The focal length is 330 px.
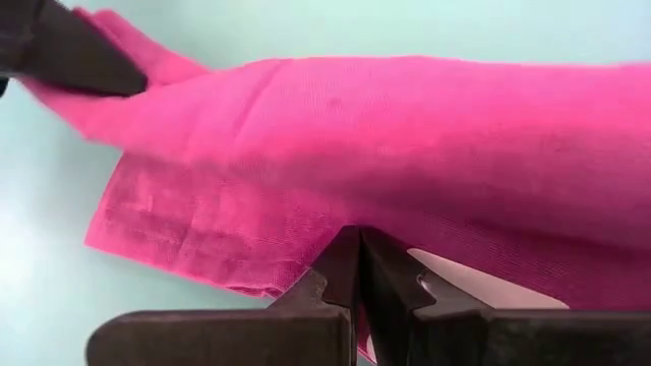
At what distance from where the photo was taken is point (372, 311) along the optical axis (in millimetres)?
88

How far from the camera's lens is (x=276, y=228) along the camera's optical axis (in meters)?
0.12

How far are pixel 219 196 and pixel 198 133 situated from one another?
1.01 inches

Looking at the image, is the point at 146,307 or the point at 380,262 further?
the point at 146,307

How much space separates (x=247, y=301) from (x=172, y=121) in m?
0.08

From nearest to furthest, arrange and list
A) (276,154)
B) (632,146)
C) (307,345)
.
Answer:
1. (307,345)
2. (632,146)
3. (276,154)

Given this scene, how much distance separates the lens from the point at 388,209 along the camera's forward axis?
0.10 meters

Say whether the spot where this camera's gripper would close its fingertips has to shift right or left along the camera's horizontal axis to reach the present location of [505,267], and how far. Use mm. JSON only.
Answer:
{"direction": "right", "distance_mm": 39}

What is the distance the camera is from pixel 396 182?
9.8 cm

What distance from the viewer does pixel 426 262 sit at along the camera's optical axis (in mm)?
84

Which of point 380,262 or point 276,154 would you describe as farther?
point 276,154

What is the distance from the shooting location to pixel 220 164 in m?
0.12

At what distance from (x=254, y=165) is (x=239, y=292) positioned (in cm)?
4.9

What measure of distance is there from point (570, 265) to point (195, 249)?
0.414 feet

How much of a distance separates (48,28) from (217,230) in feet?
0.32

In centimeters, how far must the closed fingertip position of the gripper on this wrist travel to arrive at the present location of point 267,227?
3.6

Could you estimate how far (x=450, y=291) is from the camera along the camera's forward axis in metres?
0.07

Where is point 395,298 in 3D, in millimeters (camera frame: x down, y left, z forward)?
(23, -14, 68)

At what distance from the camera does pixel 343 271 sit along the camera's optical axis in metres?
0.07

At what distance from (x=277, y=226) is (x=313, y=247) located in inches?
0.69

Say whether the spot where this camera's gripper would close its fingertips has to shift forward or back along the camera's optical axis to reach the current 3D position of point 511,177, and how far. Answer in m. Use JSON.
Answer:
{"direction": "back", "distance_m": 0.025}

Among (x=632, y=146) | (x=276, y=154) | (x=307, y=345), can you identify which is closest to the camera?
(x=307, y=345)

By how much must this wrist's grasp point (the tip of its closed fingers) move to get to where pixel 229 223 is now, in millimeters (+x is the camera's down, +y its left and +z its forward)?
(-5, 49, 19)

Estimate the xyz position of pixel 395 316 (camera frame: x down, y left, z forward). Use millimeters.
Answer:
(27, -14, 69)

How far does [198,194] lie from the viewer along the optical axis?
13.5 cm

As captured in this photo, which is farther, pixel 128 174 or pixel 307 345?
pixel 128 174

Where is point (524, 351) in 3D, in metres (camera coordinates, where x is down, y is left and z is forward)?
(0.019, -0.022, 0.037)
